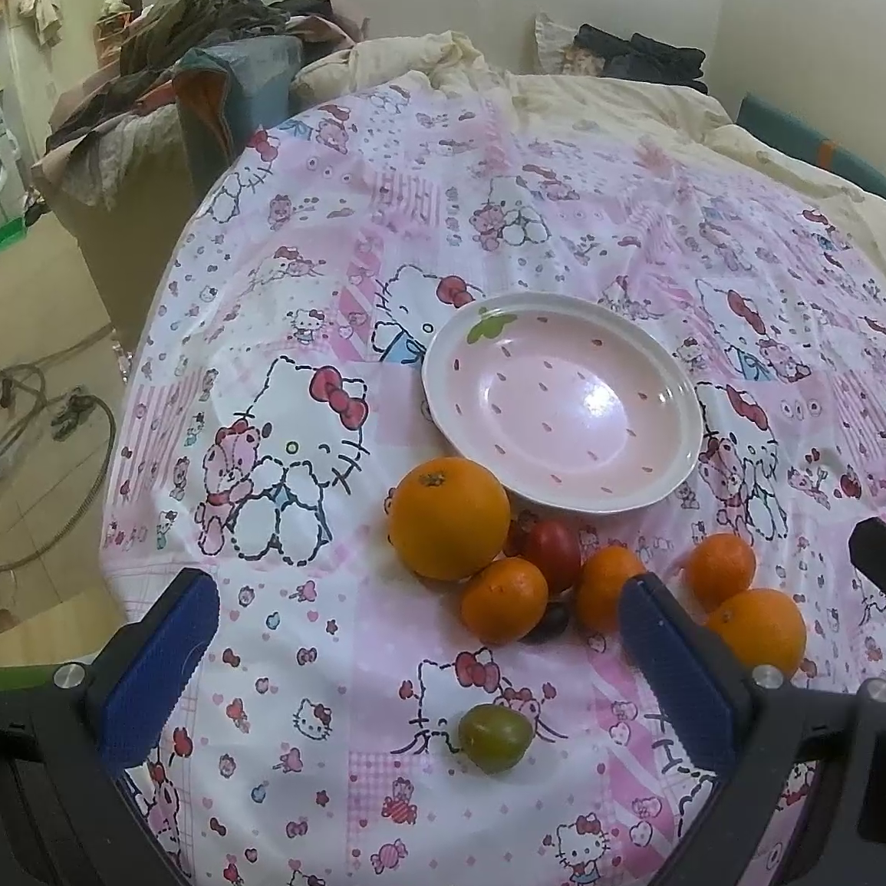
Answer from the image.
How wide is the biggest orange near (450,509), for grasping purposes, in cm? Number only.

6

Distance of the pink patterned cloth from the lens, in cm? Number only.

16

